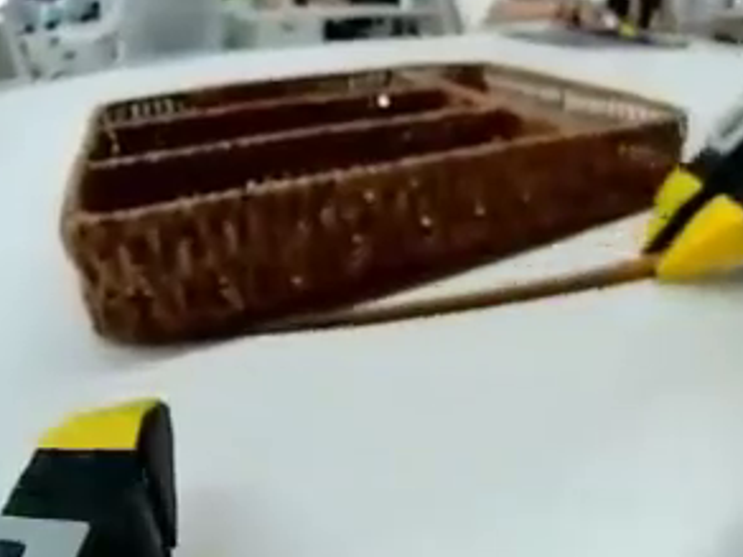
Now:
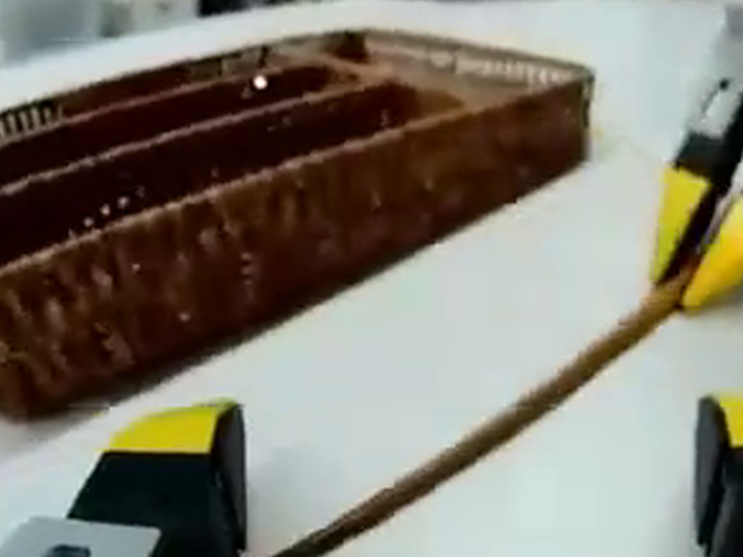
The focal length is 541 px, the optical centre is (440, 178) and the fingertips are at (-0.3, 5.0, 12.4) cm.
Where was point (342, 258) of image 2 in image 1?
[444, 250]
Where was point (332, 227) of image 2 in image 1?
[437, 222]
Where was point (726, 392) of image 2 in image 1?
out of view
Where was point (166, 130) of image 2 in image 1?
[295, 128]
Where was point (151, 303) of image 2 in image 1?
[269, 264]
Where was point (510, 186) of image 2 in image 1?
[600, 209]
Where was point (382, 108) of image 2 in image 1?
[493, 131]
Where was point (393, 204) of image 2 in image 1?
[494, 213]
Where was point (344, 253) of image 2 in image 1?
[446, 246]
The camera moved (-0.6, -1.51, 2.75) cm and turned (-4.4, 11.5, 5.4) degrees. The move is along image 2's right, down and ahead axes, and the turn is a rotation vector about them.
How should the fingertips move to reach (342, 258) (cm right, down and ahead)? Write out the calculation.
Match in image 1: (444, 250)
Lens distortion: small
Corrected for the turn = (444, 250) rotated by (4.4, -11.5, -5.4) degrees = (340, 213)
Disparity in y = 213 - 258 = -45 px
Pixels from centre = 213 - 178 = 35 px
Depth = (focal length * move down - pixels from centre * move ahead) / disparity = (541 * (-1.51) - 35 * 2.75) / (-45) = (-816.91 - 96.25) / (-45) = -913.16 / (-45) = 20.3 cm
Right of the camera = (x - centre x) * depth / focal length = (342 - 440) * 20.3 / 541 = -3.7 cm
Down from the camera = (y - centre y) * depth / focal length = (258 - 178) * 20.3 / 541 = 3.0 cm
Offset = (right, down, depth) - fingertips = (-3.7, 3.0, 20.3) - (-0.3, 5.0, 12.4) = (-3.4, -2.0, 7.9) cm
Would closing now pinch that exact spot? no
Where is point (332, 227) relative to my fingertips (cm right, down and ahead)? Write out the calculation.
Match in image 1: (437, 222)
Lens distortion: small
Corrected for the turn = (437, 222) rotated by (4.4, -11.5, -5.4) degrees = (329, 186)
Disparity in y = 186 - 227 = -41 px
Pixels from centre = 186 - 178 = 8 px
Depth = (focal length * move down - pixels from centre * move ahead) / disparity = (541 * (-1.51) - 8 * 2.75) / (-41) = (-816.91 - 22) / (-41) = -838.91 / (-41) = 20.5 cm
Right of the camera = (x - centre x) * depth / focal length = (332 - 440) * 20.5 / 541 = -4.1 cm
Down from the camera = (y - centre y) * depth / focal length = (227 - 178) * 20.5 / 541 = 1.9 cm
Offset = (right, down, depth) - fingertips = (-4.1, 1.9, 20.5) - (-0.3, 5.0, 12.4) = (-3.8, -3.1, 8.1) cm
Would closing now pinch that exact spot? no
